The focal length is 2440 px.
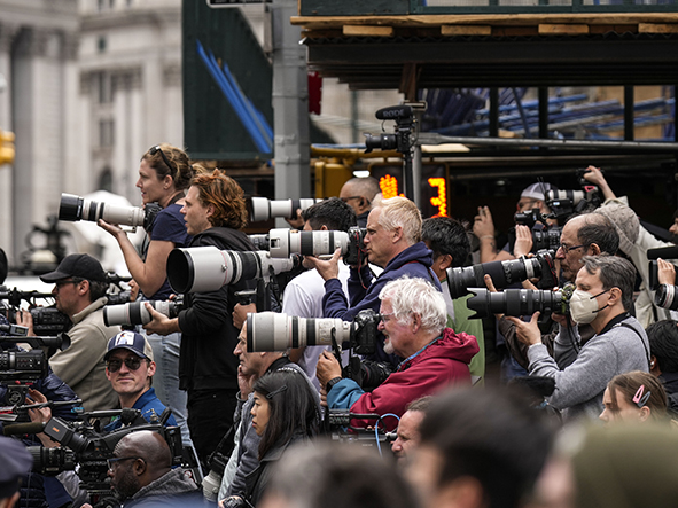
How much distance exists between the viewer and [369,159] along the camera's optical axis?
82.7ft

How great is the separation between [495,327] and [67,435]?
5762mm

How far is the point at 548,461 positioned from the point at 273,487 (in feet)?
2.08

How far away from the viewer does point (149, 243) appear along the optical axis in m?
14.9

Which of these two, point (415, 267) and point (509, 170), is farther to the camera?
point (509, 170)

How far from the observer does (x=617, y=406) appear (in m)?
10.4

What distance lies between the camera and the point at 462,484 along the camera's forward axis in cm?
533

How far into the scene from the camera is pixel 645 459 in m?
4.61

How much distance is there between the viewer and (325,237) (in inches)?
509

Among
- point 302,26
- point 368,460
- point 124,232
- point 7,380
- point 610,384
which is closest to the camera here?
point 368,460

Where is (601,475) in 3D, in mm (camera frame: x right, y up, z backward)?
(496, -418, -4607)

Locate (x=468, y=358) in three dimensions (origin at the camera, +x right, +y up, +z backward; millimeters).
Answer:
(613, -494, -11533)

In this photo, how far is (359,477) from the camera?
493 cm

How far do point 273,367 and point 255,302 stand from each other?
90 centimetres

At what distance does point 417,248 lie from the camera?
1322 cm

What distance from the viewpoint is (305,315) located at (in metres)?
13.6

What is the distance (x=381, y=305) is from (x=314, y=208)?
2.92m

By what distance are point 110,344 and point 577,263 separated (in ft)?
8.80

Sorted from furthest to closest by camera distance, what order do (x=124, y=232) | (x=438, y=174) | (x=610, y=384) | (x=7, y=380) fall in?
(x=438, y=174) > (x=124, y=232) > (x=7, y=380) > (x=610, y=384)

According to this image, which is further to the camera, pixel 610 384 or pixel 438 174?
pixel 438 174

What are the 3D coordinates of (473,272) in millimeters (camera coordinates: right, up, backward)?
(708, -97, -12868)

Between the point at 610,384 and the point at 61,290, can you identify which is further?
the point at 61,290

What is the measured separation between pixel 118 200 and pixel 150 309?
33.7 metres
